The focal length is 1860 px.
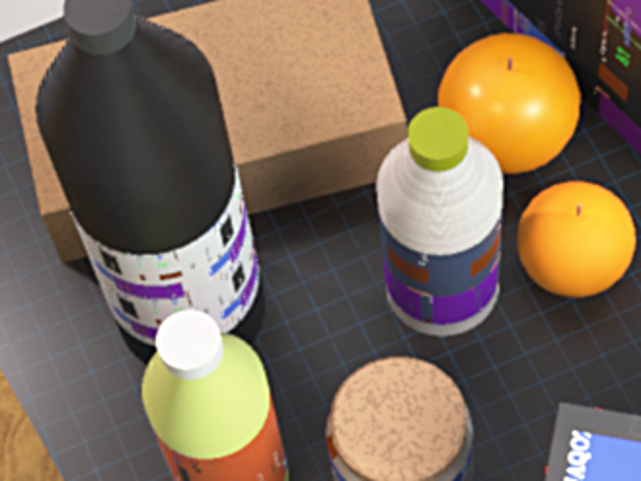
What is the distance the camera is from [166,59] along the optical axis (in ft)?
2.796

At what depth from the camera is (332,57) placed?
109.1 cm

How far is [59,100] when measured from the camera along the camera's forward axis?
0.858 metres

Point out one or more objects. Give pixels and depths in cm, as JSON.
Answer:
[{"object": "jar", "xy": [400, 452], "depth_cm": 93.1}]

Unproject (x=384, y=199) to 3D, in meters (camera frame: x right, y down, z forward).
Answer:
(0.033, -0.021, 0.975)

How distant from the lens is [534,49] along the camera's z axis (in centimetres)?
107.4

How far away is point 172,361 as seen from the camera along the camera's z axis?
2.853 feet

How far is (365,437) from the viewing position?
36.84 inches

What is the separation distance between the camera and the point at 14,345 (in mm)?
1089

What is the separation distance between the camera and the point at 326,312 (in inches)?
42.72
